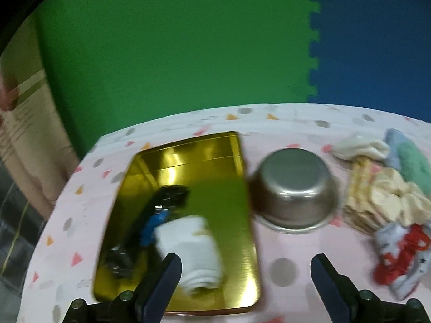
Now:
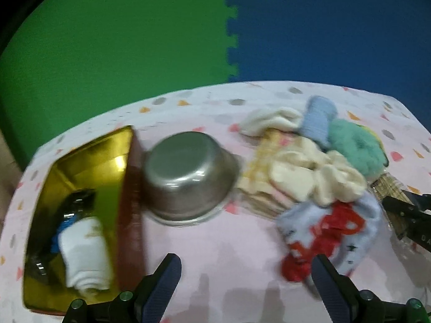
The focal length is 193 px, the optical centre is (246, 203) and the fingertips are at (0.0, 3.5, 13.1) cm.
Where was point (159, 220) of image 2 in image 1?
[271, 226]
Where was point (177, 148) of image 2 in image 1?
[292, 162]
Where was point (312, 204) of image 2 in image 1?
[398, 224]
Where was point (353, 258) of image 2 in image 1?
[423, 268]
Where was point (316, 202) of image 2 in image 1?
[401, 223]
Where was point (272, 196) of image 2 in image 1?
[374, 215]
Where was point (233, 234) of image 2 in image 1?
[338, 244]
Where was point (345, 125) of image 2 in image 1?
[416, 157]
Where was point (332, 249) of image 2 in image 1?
[409, 261]
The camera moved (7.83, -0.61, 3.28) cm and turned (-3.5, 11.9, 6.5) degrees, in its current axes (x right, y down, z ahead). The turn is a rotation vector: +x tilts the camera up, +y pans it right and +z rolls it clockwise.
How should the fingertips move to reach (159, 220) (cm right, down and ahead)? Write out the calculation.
In image 1: (271, 226)
Lens distortion: too large to triangulate
Depth ≈ 19.4 cm
Right of the camera ≈ -9.5 cm
Down from the camera ≈ 1.8 cm
From the fingertips = (right, down, depth) - fingertips = (-9.5, 1.8, 19.4) - (0.0, 3.5, 13.1) = (-9.5, -1.7, 6.3) cm
If I closed now, would that point be between the fingertips? no
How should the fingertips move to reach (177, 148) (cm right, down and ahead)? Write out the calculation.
In image 1: (292, 162)
Lens distortion: too large to triangulate
Depth ≈ 19.7 cm
Right of the camera ≈ -7.6 cm
Down from the camera ≈ -6.1 cm
From the fingertips = (right, down, depth) - fingertips = (-7.6, -6.1, 19.7) - (0.0, 3.5, 13.1) = (-7.6, -9.6, 6.6) cm
If I closed now, would that point be between the fingertips? no
